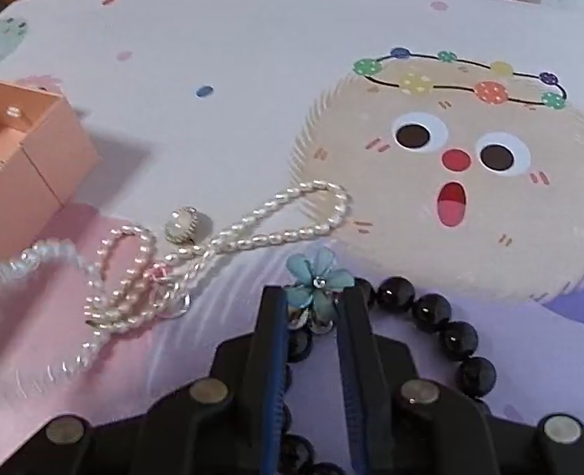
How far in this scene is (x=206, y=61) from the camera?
29.2 centimetres

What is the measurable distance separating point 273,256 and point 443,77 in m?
0.15

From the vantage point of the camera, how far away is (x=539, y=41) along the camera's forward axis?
267 millimetres

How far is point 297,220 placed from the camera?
0.701 ft

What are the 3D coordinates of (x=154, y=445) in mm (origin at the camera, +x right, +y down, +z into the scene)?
(-22, 34, 69)

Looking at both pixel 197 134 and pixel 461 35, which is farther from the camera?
pixel 461 35

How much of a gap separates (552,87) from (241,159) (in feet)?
0.62

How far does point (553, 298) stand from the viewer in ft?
0.57

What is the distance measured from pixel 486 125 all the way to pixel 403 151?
0.166 feet

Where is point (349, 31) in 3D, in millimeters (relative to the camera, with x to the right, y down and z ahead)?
(38, -137, 291)

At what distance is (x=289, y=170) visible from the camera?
23.1 cm

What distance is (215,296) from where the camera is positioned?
19.8 cm

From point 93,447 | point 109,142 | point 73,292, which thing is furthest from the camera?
point 109,142

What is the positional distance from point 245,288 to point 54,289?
0.10m

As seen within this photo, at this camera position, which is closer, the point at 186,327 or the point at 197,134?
the point at 186,327

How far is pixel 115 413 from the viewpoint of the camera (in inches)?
6.80

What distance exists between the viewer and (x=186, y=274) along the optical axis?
205mm

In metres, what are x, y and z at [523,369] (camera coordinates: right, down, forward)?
(0.088, 0.053, 0.161)

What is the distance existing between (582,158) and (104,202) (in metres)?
0.25

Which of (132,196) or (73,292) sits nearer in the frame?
(73,292)

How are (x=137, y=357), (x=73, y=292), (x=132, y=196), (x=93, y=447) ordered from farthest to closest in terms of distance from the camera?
(x=132, y=196)
(x=73, y=292)
(x=137, y=357)
(x=93, y=447)

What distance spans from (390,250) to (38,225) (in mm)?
179

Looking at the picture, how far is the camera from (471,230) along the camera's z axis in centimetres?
19.8
